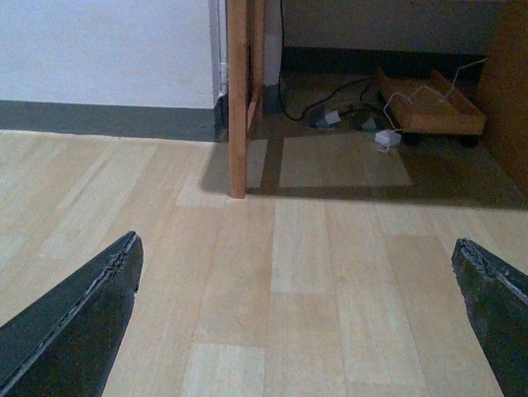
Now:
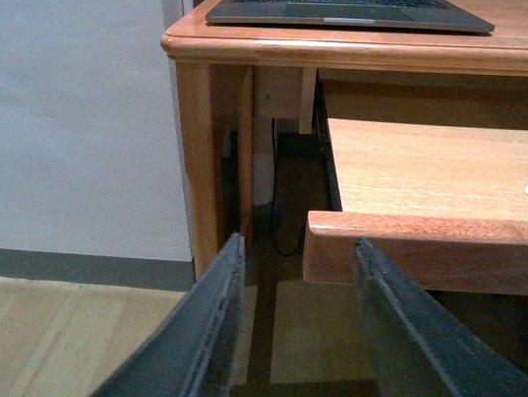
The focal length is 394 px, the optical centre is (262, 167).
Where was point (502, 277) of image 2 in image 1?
moved
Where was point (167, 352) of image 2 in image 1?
on the gripper
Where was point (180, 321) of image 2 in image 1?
on the gripper
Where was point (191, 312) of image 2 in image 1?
on the gripper
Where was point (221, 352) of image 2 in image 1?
on the gripper
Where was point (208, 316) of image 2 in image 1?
on the gripper
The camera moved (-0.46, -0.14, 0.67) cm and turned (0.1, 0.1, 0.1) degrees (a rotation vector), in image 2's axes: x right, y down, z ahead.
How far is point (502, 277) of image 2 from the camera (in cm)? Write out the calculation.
Same point in image 1: it moved, so can't triangulate
Estimated depth ≈ 24.0 cm
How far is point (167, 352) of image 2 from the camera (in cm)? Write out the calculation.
Same point in image 1: it moves with the camera, so can't triangulate
Estimated depth ≈ 6.2 cm
